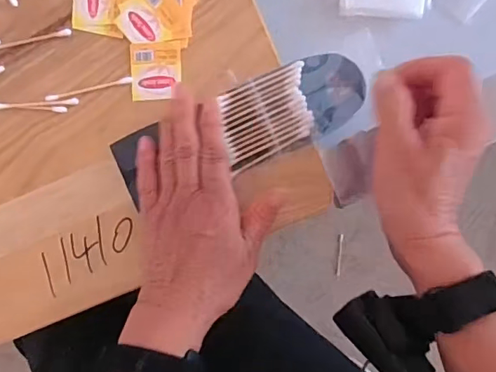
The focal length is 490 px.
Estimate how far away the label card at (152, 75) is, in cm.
38.3
